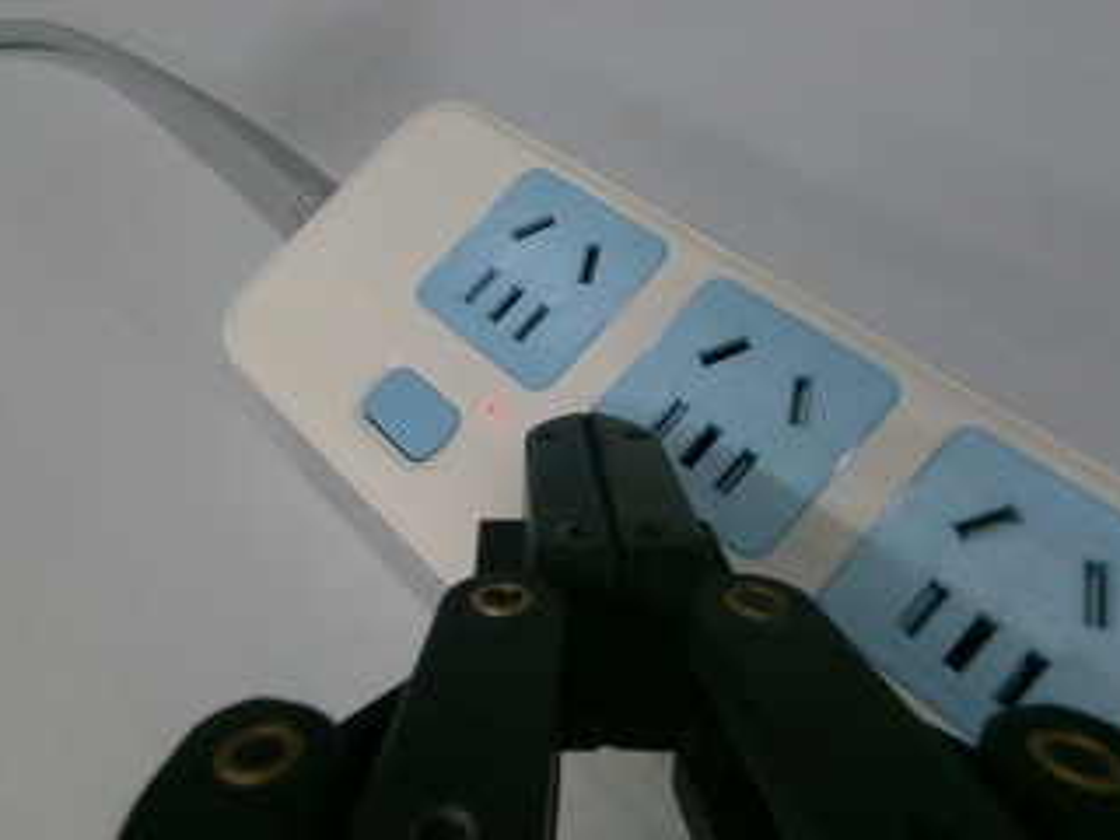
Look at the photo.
required jaw opening for the small blue switch at (407, 411) ... 11 millimetres
the small blue switch at (407, 411) z-depth ... 129 millimetres
